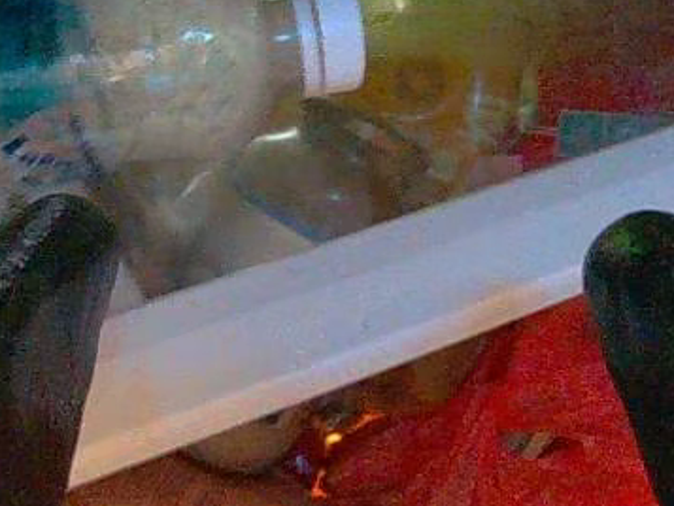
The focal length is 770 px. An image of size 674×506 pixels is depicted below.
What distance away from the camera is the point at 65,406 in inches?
3.07

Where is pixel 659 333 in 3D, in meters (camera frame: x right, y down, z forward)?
(0.035, 0.009, 0.086)

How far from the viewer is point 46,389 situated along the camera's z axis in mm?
74

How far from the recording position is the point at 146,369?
14.4 centimetres

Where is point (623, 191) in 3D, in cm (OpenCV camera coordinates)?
(6.3, -1.4, 17.1)

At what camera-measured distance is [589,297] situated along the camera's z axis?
10.6 centimetres

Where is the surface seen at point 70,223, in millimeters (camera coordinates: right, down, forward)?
(-32, -4, 90)

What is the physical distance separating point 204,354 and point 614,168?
3.89 inches

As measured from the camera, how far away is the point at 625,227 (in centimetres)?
9.8

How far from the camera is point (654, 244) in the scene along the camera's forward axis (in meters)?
0.091

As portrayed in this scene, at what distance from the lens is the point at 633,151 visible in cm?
17.7

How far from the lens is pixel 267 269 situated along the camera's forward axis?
0.521 ft

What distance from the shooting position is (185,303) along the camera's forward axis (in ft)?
0.502
